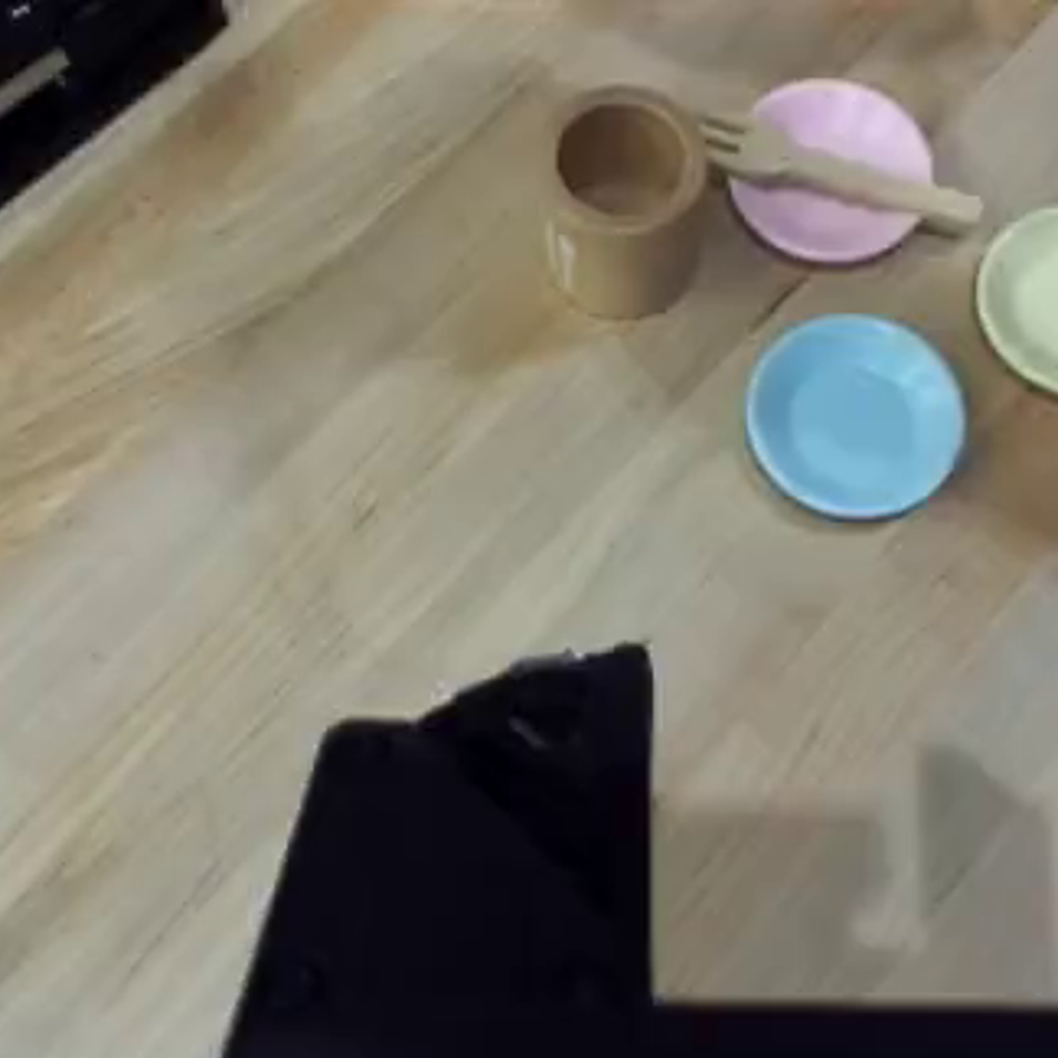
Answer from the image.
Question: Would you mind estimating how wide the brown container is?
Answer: approximately 0.049 m

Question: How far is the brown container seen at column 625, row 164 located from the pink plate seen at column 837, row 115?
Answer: approximately 0.097 m

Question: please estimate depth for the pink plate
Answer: approximately 0.464 m

